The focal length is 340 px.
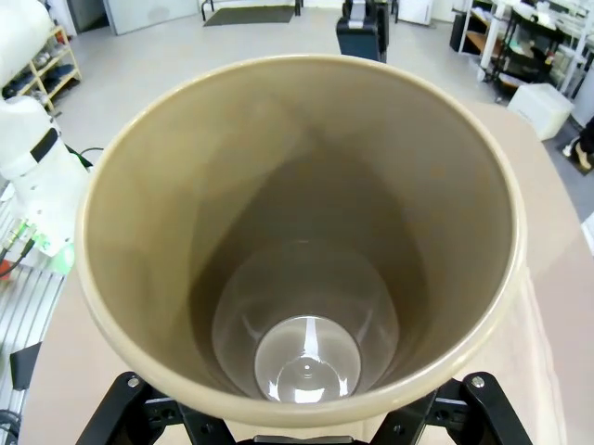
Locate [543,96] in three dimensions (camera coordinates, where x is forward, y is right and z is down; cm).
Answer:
(159.3, 150.5, -83.0)

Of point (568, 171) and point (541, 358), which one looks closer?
point (541, 358)

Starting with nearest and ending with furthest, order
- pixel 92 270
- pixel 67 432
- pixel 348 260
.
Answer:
pixel 92 270 → pixel 348 260 → pixel 67 432

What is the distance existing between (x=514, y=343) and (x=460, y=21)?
312.1cm

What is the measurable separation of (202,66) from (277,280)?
8.381 ft

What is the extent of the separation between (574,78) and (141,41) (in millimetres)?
3955

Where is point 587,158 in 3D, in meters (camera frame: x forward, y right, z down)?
(1.608, 1.883, -0.476)

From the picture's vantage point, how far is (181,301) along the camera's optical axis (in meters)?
0.112

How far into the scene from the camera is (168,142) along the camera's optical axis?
9.7 cm

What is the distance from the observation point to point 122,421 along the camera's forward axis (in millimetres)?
73

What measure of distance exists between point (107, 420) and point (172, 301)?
1.79 inches

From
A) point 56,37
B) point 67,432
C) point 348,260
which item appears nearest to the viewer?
point 348,260

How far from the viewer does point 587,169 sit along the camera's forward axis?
5.291 ft

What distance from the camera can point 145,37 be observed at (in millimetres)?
2798

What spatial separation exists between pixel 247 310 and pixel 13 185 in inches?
18.83

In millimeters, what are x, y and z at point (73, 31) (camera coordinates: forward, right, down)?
(3206, -3065, -2683)

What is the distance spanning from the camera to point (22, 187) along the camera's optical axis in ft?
1.232

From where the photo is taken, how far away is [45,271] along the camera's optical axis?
46.1 cm

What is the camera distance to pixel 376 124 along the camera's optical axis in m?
0.108

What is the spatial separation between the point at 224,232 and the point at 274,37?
290.2 cm

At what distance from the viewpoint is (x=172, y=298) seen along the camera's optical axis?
0.105 m

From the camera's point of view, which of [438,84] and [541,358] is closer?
[541,358]
